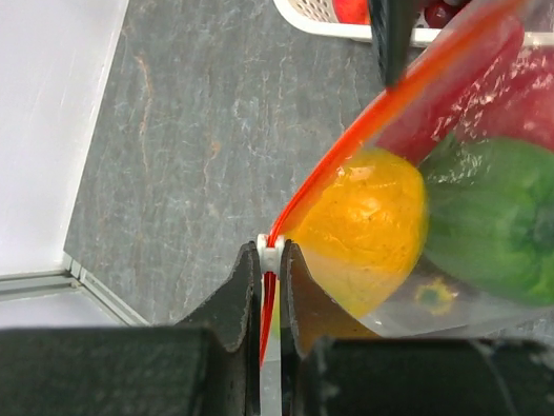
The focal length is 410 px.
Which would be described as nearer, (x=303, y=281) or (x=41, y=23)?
(x=303, y=281)

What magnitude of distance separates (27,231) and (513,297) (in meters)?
0.698

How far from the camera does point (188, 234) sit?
53.7 cm

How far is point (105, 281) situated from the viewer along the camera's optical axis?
63.2 cm

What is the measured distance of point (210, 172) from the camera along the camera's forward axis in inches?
20.46

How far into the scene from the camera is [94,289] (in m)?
0.677

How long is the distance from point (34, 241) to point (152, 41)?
1.247ft

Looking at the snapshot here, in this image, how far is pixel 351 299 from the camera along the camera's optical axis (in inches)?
7.19

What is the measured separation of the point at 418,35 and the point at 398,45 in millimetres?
209

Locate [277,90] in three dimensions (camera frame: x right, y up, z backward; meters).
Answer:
(0.000, 0.134, -0.469)

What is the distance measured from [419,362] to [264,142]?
45.2 centimetres

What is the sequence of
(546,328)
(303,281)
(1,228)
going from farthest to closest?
1. (1,228)
2. (546,328)
3. (303,281)

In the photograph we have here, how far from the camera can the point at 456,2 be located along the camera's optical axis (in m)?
0.311

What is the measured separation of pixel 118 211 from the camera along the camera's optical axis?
0.621 meters

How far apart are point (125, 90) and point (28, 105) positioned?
0.138 m

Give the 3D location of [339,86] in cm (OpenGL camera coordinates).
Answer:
(6.4, 12.5, -42.5)

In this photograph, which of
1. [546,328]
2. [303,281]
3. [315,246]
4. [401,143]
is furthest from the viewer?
[546,328]

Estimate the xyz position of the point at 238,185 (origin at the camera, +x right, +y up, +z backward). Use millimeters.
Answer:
(-47, 26, -494)

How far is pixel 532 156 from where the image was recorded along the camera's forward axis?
18.9cm

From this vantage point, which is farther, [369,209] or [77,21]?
[77,21]

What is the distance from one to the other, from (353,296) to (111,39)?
0.626 metres

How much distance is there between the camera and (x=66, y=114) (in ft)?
2.101

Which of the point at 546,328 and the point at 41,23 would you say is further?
the point at 41,23
